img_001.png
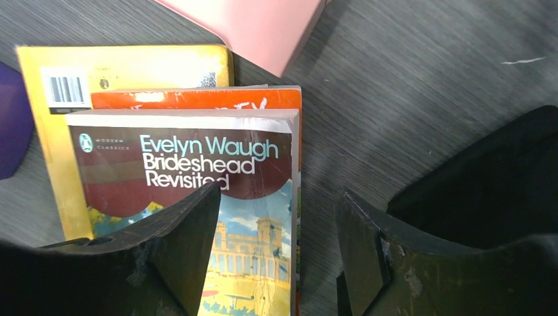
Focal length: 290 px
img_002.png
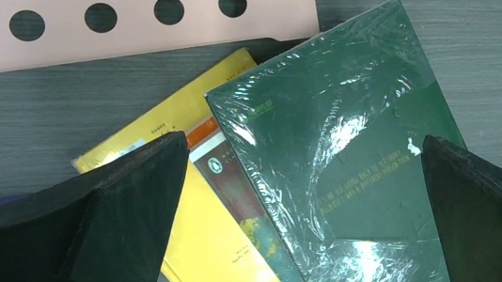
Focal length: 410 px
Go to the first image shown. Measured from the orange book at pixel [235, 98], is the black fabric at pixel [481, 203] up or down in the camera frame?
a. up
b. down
b. down
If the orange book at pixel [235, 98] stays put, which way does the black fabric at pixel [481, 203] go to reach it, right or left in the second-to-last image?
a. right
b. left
b. left
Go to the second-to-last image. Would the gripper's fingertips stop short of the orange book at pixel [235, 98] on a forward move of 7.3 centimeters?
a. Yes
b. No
b. No
